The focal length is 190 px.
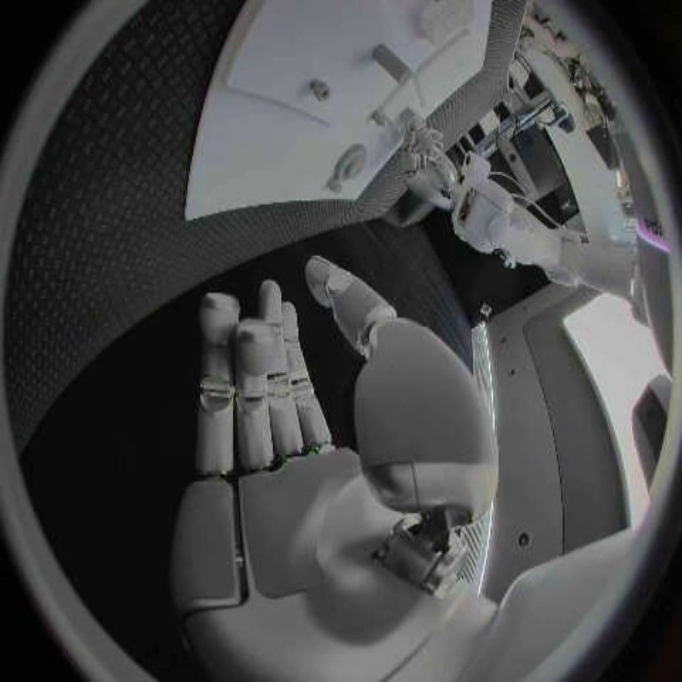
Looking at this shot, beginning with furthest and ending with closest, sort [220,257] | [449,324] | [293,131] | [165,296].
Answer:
[449,324] > [220,257] > [165,296] > [293,131]

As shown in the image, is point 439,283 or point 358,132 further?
point 439,283

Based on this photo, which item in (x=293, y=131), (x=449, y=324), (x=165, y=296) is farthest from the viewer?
(x=449, y=324)

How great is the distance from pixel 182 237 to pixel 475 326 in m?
3.126

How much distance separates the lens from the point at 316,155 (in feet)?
0.656

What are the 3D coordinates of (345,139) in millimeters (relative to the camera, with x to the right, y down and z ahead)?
(14, -218, 205)

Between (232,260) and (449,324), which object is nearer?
(232,260)

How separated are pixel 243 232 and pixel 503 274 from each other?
295.3cm

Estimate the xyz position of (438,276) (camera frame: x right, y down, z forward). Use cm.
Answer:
(119.8, -58.9, 198.8)

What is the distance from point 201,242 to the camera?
7.14 inches

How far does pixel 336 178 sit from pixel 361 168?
46 millimetres

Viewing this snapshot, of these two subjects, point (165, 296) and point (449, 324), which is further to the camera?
point (449, 324)

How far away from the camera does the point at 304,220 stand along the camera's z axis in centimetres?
33.9

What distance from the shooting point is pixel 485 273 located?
203.5 centimetres

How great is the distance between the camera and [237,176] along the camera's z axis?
14.9 centimetres

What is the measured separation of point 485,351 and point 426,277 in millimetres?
1150

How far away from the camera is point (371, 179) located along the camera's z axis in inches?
14.83

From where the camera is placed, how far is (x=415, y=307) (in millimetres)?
1394

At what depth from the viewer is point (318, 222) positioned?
39.5 centimetres

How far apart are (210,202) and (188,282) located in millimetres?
108

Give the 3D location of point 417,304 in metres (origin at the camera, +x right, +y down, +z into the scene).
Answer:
(0.646, -0.220, 1.423)

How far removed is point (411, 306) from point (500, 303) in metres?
1.890

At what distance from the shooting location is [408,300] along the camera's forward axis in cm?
136.0
